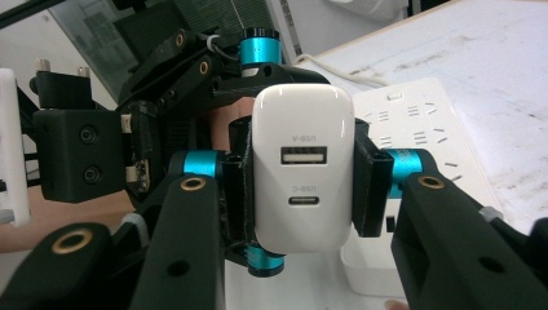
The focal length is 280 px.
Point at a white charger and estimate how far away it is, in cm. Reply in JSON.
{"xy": [303, 113], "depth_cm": 8.9}
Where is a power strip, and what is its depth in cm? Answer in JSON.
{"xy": [406, 110], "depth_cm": 25.4}
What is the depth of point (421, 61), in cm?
38.8
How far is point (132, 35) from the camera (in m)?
1.39
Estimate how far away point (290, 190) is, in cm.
9.2
